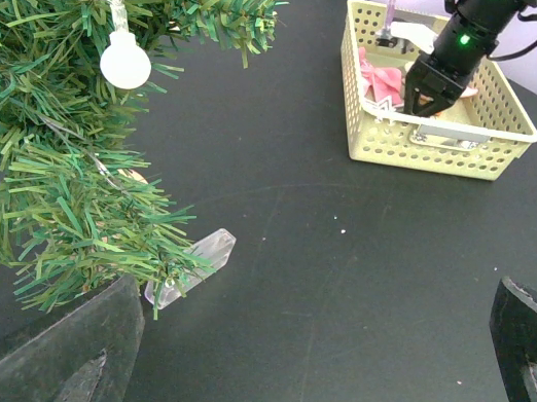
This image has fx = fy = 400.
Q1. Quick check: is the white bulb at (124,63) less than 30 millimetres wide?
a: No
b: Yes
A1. b

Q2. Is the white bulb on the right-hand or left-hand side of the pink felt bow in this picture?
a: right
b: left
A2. b

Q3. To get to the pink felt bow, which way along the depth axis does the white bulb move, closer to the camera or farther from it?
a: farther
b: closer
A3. a

